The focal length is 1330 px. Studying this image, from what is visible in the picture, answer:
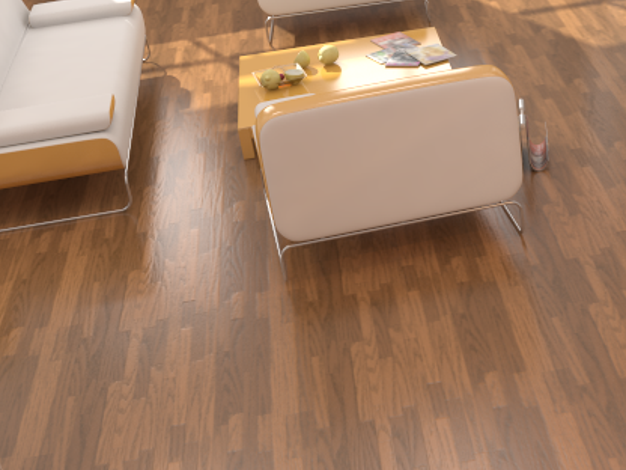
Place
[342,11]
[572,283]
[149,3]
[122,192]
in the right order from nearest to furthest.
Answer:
[572,283] → [122,192] → [342,11] → [149,3]

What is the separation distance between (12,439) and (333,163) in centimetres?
140

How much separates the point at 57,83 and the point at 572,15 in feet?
9.01

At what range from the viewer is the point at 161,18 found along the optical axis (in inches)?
322

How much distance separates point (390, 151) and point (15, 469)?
1636 mm

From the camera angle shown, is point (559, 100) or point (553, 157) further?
point (559, 100)

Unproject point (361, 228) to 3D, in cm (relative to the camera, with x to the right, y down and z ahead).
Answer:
(18, -2, 478)

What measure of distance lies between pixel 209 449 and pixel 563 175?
6.76 ft

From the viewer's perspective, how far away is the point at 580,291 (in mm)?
4479

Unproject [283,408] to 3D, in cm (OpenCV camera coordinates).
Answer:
(-9, 54, 414)

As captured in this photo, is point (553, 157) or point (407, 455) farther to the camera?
point (553, 157)

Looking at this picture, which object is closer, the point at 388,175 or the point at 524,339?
the point at 524,339

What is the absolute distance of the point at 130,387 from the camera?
4.40m

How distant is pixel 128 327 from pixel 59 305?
0.38m

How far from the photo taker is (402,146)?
4.67 metres

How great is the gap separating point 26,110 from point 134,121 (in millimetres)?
1002

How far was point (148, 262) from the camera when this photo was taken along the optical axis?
521 centimetres

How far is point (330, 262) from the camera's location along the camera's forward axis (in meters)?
4.97

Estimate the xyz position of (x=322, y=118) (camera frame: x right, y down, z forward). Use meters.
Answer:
(0.04, -0.40, 4.58)

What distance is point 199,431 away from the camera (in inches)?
162

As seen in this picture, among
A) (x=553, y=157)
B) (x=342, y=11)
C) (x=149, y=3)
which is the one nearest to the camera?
(x=553, y=157)

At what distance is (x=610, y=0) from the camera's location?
7232 mm

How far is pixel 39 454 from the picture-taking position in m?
4.14
